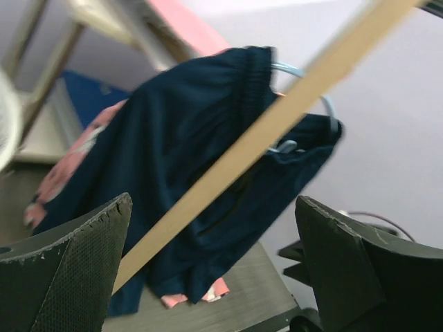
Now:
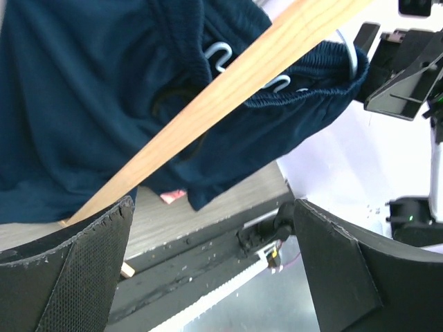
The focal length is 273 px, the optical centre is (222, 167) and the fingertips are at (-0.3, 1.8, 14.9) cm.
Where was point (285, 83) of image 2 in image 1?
[294, 146]
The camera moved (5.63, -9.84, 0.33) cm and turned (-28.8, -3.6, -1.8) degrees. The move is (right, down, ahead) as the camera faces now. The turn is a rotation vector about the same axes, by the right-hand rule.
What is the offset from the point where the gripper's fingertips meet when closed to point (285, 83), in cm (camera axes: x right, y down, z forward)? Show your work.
Same point in image 1: (294, 146)
Lens distortion: small
With the camera's turn undone = (294, 146) rotated by (28.8, 3.6, 1.8) degrees = (332, -11)
Disparity in y = -11 − 83 = -94 px
Pixels from centre = -11 − 167 = -178 px
Depth = (focal length × move down − pixels from centre × move ahead) ÷ disparity = (273 × (-9.84) − (-178) × 0.33) ÷ (-94) = (-2686.32 − (-58.74)) ÷ (-94) = -2627.58 ÷ (-94) = 28.0 cm
Right of the camera = (x − centre x) × depth ÷ focal length = (285 − 222) × 28.0 ÷ 273 = 6.5 cm
Down from the camera = (y − centre y) × depth ÷ focal length = (83 − 167) × 28.0 ÷ 273 = -8.6 cm
From the fingertips = (right, down, depth) − fingertips = (6.5, -8.6, 28.0) − (-0.3, 1.8, 14.9) = (6.8, -10.4, 13.1) cm
Is that point where the fingertips would close? no
